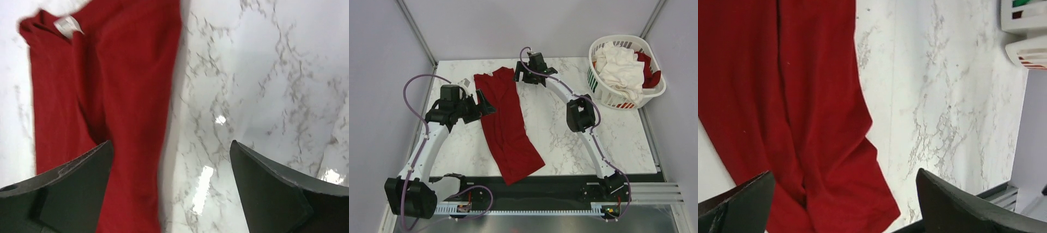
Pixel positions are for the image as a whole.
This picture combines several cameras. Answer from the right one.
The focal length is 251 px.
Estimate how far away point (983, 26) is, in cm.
51.2
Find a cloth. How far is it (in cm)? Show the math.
Pixel: (804, 117)
Opposite edges: (716, 149), (860, 88)
Size in pixels = sqrt((860 - 716)^2 + (149 - 88)^2) = 156 px
Actual size: about 19.7 cm
Distance from the camera = focal length * actual size / size in pixels = 251 * 19.7 / 156 = 31.7 cm
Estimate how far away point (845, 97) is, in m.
0.34
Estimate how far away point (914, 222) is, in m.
0.51
